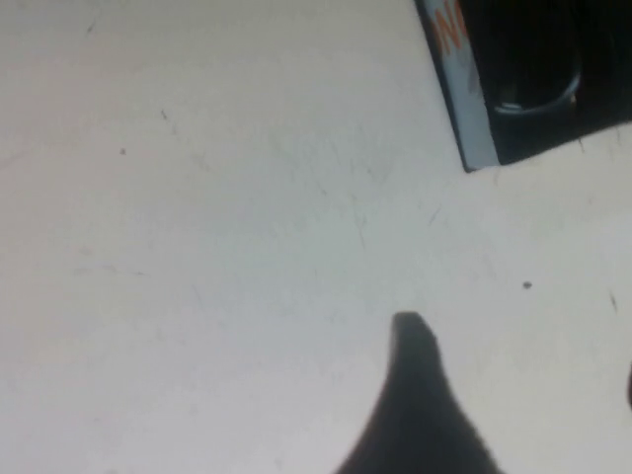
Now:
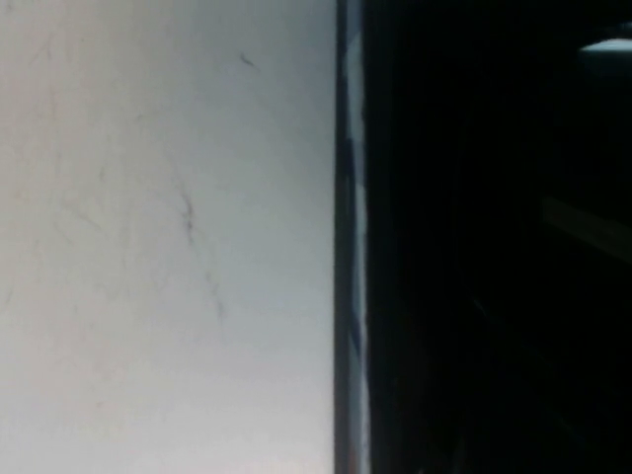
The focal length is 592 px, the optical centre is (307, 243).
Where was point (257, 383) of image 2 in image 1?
[396, 22]
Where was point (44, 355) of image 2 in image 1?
[298, 40]
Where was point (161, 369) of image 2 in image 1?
[351, 30]
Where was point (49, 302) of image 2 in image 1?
[292, 13]
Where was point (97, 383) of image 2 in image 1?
[325, 47]
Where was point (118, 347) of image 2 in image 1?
[329, 25]
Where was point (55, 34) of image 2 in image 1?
out of view
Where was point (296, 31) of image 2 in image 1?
out of view
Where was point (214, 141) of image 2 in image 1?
out of view
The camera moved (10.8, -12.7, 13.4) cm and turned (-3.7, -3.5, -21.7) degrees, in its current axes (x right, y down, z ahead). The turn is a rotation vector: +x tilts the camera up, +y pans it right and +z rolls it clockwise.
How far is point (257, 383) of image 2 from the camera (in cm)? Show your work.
Match in image 1: (396, 22)
Lens distortion: small
Corrected for the turn = (396, 22) rotated by (3.7, 3.5, 21.7) degrees = (521, 32)
Disparity in y = 32 - 383 = -351 px
Pixels from centre = 32 - 243 = -211 px
Depth = (focal length * move down - pixels from centre * move ahead) / disparity = (592 * (-12.7) - (-211) * 13.4) / (-351) = (-7518.4 - (-2827.4)) / (-351) = -4691 / (-351) = 13.4 cm
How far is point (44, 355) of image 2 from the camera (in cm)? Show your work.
Match in image 1: (298, 40)
Lens distortion: small
Corrected for the turn = (298, 40) rotated by (3.7, 3.5, 21.7) degrees = (419, 14)
Disparity in x = 419 - 44 = 375 px
Pixels from centre = 419 - 307 = 112 px
Depth = (focal length * move right - pixels from centre * move ahead) / disparity = (592 * 10.8 - 112 * 13.4) / 375 = (6393.6 - 1500.8) / 375 = 4892.8 / 375 = 13.0 cm
